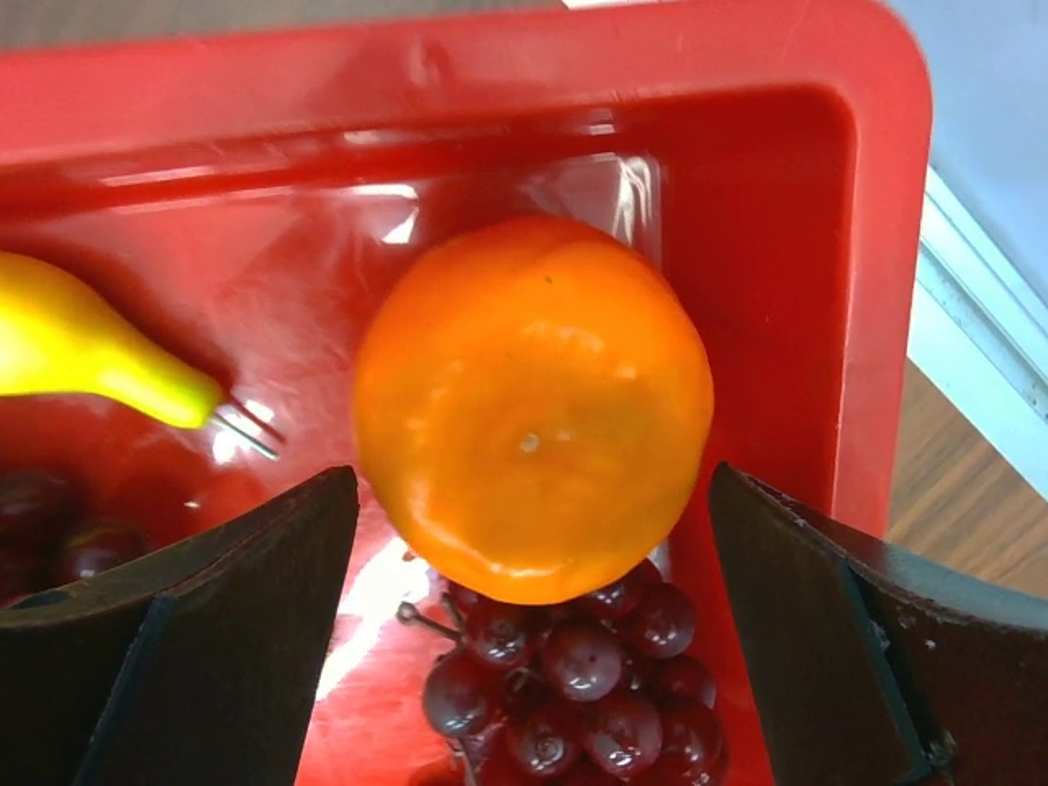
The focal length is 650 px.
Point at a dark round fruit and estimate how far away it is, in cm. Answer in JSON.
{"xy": [580, 655], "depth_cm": 15.9}
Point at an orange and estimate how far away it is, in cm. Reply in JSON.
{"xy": [533, 392], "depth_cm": 12.0}
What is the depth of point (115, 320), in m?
0.149
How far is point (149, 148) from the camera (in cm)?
8.4
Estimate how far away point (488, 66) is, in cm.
8.7
